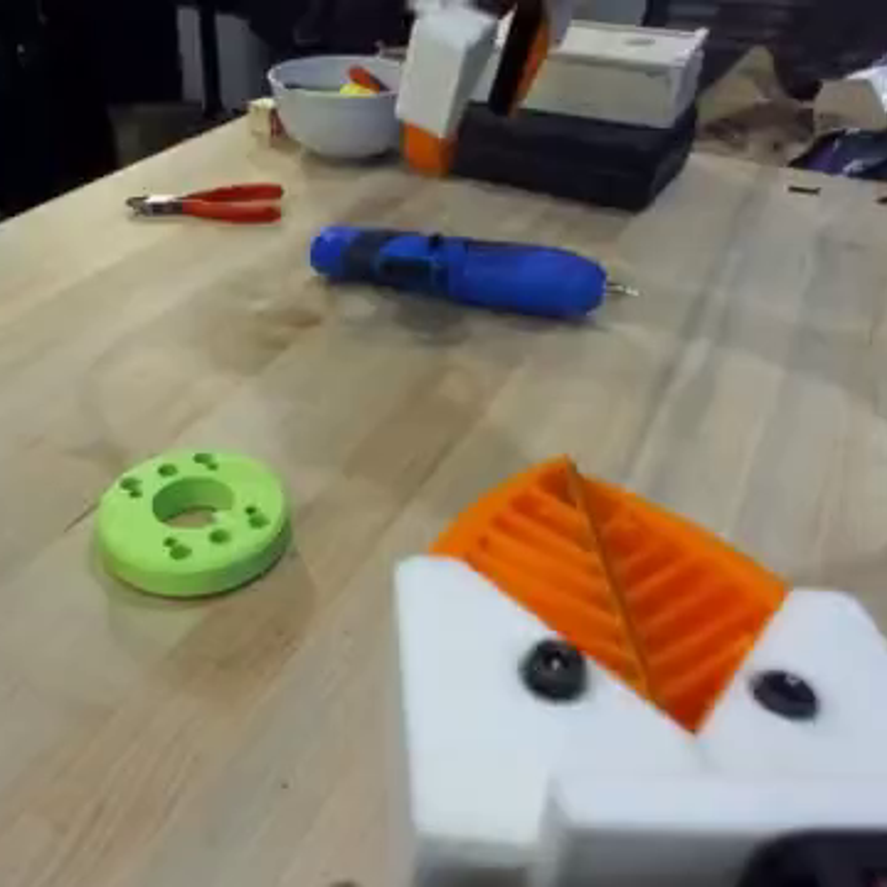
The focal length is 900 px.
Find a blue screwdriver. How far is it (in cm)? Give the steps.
Location: (543, 282)
Edge pixels: (311, 246), (603, 290)
Span in pixels = √((603 − 311)² + (290 − 246)²) = 295 px
True span ≈ 20.6 cm
Depth = focal length × true span / span in pixels = 900 × 20.6 / 295 = 62.8 cm
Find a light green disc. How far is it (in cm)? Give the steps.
Location: (181, 562)
Edge pixels: (97, 524), (289, 524)
Span in pixels = 289 − 97 = 192 px
True span ≈ 8.7 cm
Depth = focal length × true span / span in pixels = 900 × 8.7 / 192 = 40.8 cm
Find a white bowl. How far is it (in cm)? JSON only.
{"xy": [341, 124], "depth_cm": 82.6}
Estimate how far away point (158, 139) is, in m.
2.54
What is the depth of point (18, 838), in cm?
30.6
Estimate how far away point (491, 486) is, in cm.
46.5
